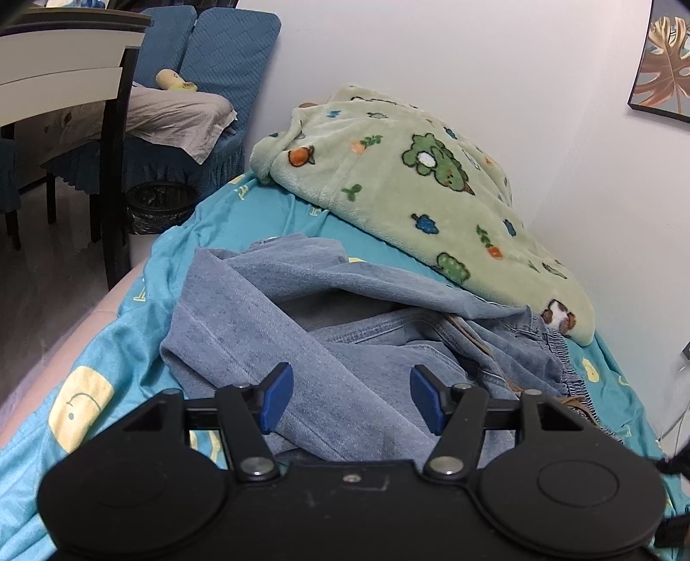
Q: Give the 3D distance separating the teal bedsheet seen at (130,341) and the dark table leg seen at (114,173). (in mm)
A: 601
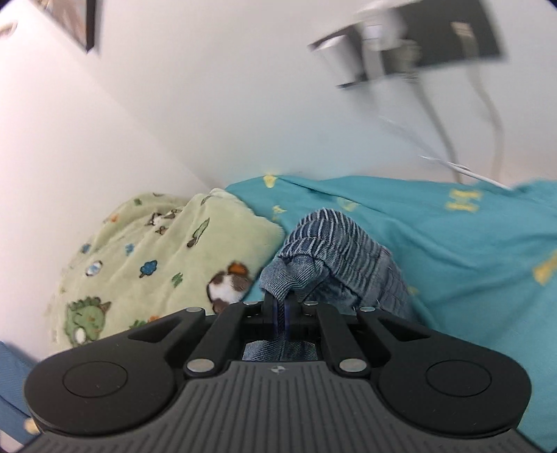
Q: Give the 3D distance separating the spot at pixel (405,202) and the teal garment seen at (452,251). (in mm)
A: 112
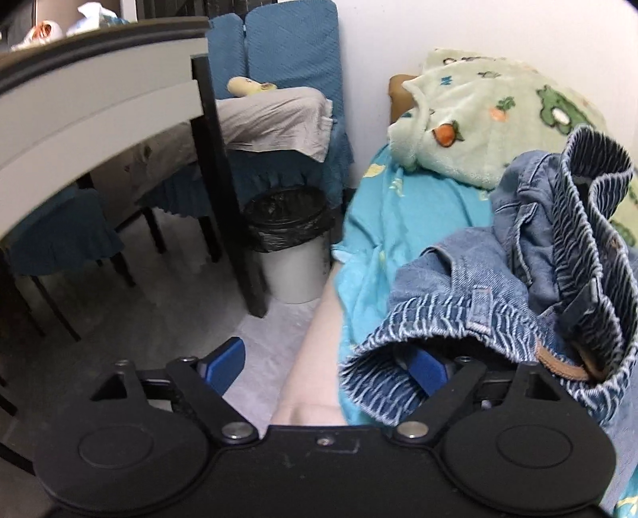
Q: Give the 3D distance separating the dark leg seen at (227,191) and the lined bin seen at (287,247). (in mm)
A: 197
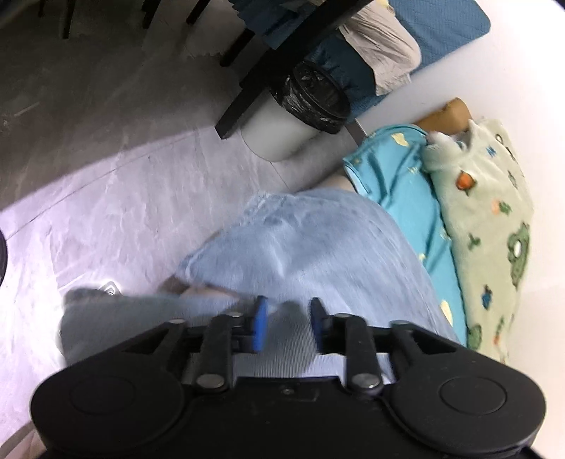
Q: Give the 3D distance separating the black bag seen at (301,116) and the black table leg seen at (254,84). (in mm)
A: 142
